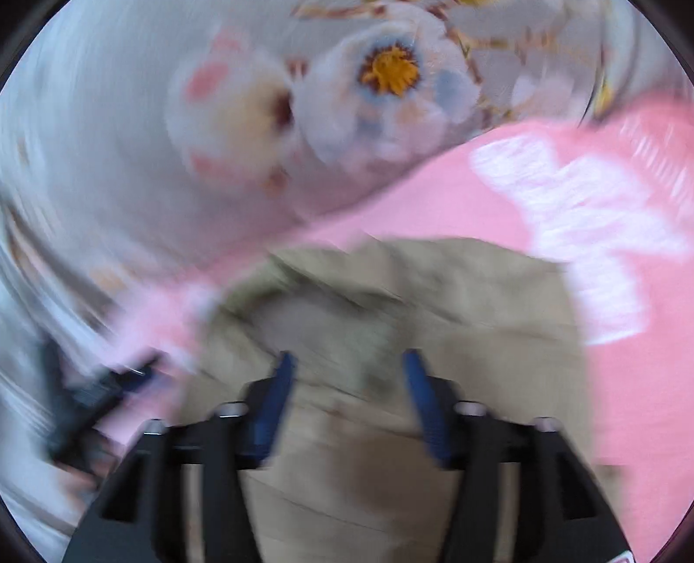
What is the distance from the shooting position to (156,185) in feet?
0.948

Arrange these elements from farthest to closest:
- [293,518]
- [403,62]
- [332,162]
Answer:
[332,162] → [403,62] → [293,518]

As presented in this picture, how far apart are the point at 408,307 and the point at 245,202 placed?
269 mm

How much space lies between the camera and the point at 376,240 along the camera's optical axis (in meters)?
0.226

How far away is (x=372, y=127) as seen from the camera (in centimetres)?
27.9

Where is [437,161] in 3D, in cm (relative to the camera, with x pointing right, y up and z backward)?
(12.2, 16.3, -32.7)

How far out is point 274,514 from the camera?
0.152 metres

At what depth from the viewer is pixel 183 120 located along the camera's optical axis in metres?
0.217

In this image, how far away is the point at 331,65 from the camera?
205 millimetres

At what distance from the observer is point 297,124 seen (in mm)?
255

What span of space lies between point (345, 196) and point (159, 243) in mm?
354

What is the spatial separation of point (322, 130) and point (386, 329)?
0.223 meters

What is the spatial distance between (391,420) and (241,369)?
162 mm

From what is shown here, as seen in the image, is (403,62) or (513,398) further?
(403,62)

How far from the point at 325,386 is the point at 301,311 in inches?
3.62

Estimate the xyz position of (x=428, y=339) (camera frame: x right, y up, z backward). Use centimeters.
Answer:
(5.6, -4.0, -17.7)

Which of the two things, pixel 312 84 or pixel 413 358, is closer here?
pixel 413 358

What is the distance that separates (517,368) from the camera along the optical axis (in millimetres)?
130

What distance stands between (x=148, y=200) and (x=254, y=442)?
1.317 ft

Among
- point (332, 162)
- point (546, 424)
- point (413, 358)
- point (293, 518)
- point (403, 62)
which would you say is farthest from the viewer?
point (332, 162)

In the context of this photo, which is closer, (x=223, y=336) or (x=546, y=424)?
(x=546, y=424)

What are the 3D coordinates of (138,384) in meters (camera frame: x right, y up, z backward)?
(-0.196, -0.094, -0.184)

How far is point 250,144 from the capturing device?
10.44 inches
